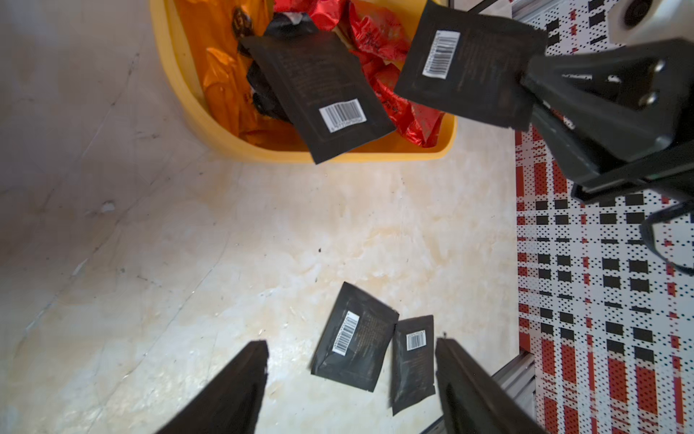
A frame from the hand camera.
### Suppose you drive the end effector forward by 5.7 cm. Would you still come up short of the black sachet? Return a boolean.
True

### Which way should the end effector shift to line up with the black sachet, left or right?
I'm going with right.

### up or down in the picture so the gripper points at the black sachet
Up.

